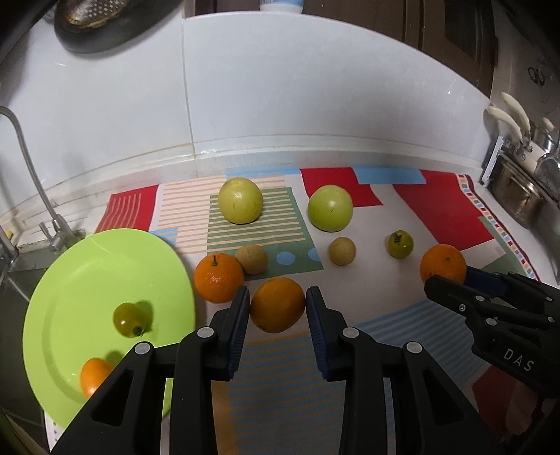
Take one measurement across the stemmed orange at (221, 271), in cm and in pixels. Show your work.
Actual size ≈ 4.0 cm
Endpoints: (203, 299), (232, 256)
Size in the image = √((232 - 203)² + (299 - 256)²) = 52 px
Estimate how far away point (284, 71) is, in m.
0.215
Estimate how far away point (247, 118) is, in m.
0.256
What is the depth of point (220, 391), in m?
0.116
